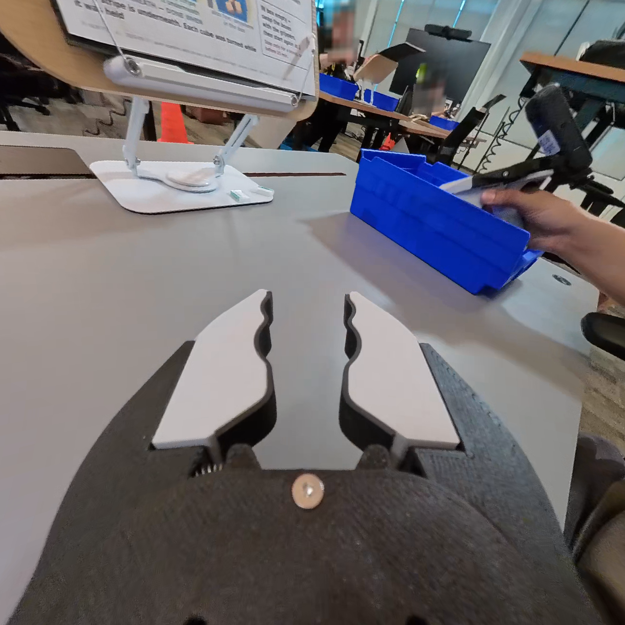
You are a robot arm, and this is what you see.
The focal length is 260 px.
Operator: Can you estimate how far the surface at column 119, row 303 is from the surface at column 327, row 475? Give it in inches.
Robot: The 3D distance between the surface at column 327, row 475 and the surface at column 119, row 303 comes to 9.2 in.
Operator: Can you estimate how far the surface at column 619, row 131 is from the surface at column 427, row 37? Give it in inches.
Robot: The 3D distance between the surface at column 427, row 37 and the surface at column 619, row 131 comes to 145.1 in.
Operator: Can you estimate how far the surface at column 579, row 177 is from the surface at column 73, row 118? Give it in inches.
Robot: The 3D distance between the surface at column 73, row 118 and the surface at column 579, row 177 comes to 147.2 in.
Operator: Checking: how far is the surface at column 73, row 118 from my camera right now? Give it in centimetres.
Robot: The estimated depth of the surface at column 73, row 118 from the camera is 246.6 cm.
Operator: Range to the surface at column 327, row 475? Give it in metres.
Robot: The distance from the camera to the surface at column 327, row 475 is 0.052 m.
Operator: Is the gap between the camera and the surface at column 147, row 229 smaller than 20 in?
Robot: yes
